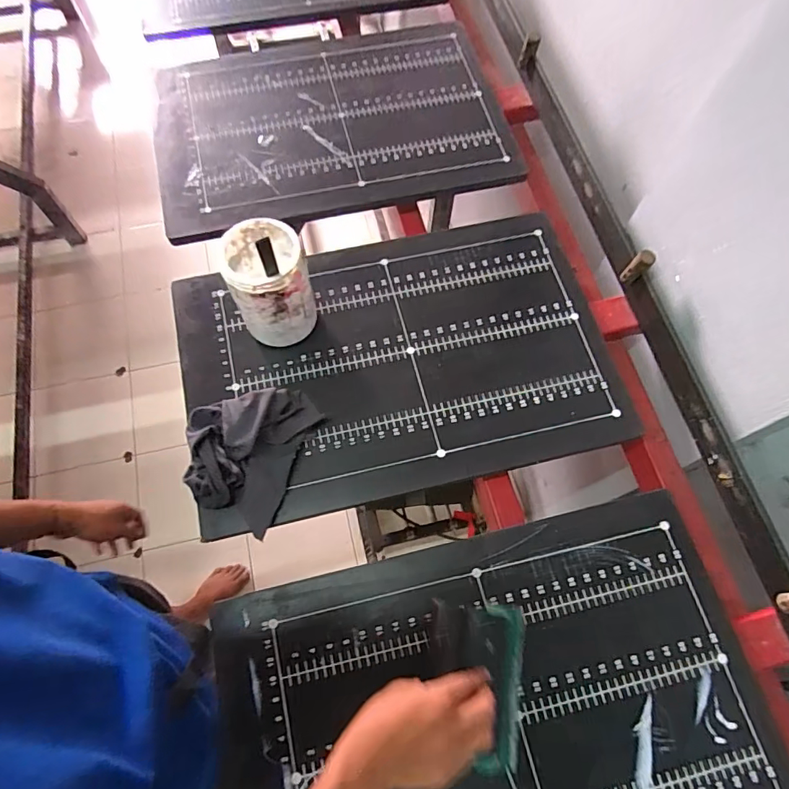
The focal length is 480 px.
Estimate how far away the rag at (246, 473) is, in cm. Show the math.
Opposite edges: (281, 388), (216, 515)
Actual span ≈ 17.9 cm
Span in the image = √((281 - 216)² + (515 - 388)²) = 143 px
Depth = focal length · actual span / span in the image = 480 · 17.9 / 143 = 60.1 cm
